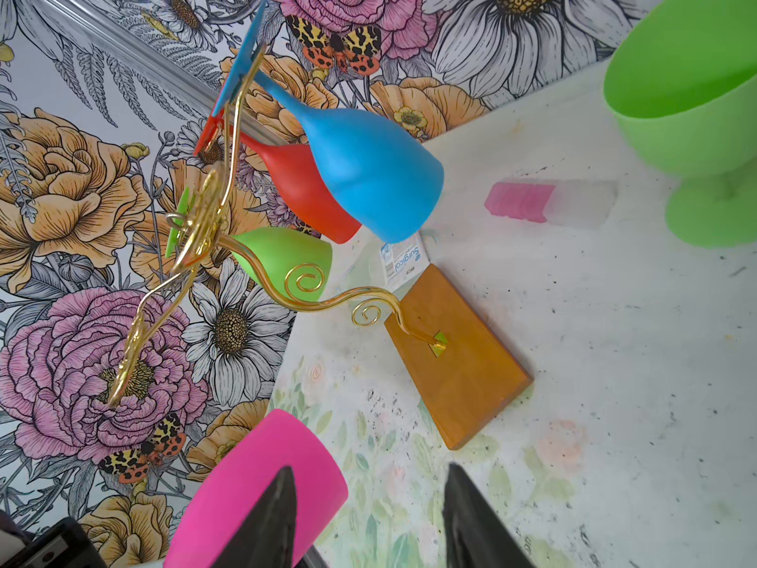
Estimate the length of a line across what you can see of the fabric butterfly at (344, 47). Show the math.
True span: about 13.8 cm
Edges: (300, 41), (380, 52)
Span in pixels = sqrt((380 - 300)^2 + (52 - 41)^2) = 81 px
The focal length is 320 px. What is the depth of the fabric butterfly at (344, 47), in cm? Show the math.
Distance = focal length * true span / span in pixels = 320 * 13.8 / 81 = 54.5 cm
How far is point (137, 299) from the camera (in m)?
0.668
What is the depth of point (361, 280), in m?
0.654
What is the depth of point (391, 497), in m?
0.438
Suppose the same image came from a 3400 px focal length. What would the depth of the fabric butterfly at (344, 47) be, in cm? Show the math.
Distance = focal length * true span / span in pixels = 3400 * 13.8 / 81 = 579.3 cm
